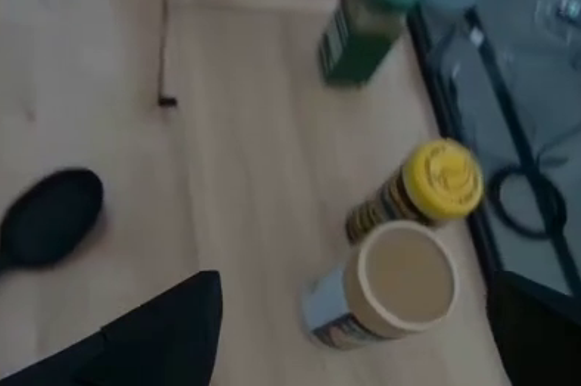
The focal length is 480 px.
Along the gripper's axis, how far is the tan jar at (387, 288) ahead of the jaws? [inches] 4.9
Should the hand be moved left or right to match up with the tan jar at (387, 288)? right
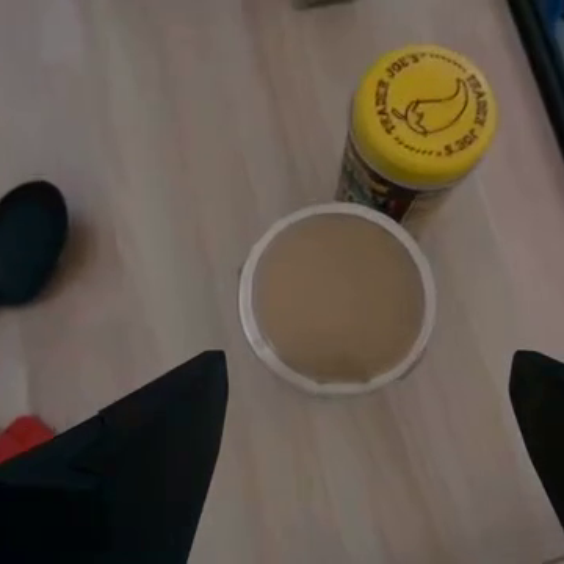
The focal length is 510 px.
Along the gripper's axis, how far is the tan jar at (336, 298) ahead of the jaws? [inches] 2.0
